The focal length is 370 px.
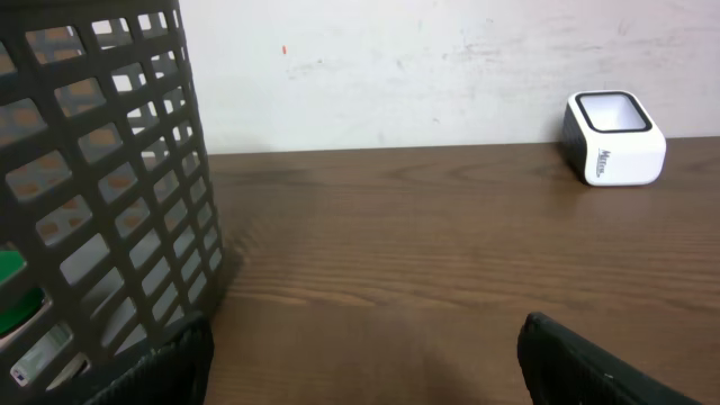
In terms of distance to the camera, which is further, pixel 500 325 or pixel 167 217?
pixel 500 325

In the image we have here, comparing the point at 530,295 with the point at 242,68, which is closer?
the point at 530,295

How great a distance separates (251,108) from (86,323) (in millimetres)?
485

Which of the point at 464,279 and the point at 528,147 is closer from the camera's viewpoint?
the point at 464,279

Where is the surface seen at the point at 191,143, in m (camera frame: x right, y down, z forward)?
(-0.132, -0.046, 0.280)

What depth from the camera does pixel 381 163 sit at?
0.565 meters

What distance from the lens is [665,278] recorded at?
12.51 inches

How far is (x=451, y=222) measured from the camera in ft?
1.372

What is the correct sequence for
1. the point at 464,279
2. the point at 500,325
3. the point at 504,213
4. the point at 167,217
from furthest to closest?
the point at 504,213 > the point at 464,279 > the point at 500,325 > the point at 167,217

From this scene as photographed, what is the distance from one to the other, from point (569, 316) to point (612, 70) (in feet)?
1.325

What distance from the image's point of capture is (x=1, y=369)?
0.147 meters

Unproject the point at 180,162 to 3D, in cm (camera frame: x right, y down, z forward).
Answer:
(-13.5, -3.0, 26.8)

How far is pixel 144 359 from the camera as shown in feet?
0.236

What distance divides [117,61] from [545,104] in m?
0.545

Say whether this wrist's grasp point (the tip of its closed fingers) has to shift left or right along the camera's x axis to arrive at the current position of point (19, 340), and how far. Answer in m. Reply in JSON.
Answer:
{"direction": "left", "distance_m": 0.145}

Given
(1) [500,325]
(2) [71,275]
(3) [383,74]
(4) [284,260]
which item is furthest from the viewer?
(3) [383,74]

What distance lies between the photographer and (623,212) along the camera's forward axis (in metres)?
0.405

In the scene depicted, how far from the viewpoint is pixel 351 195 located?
19.33 inches

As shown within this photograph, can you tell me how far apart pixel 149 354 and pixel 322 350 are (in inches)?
9.10

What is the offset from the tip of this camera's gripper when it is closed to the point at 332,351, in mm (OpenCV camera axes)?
(-23, 83, 191)

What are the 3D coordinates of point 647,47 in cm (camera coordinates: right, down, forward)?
(39.0, -21.3, 49.6)

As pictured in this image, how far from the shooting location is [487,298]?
1.043ft

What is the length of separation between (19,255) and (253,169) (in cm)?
42.6

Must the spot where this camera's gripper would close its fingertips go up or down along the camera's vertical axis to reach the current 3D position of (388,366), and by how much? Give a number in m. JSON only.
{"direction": "down", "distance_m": 0.088}

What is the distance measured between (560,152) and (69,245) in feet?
1.902

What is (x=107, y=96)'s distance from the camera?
0.193m

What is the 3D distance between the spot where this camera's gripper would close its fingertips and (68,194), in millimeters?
164
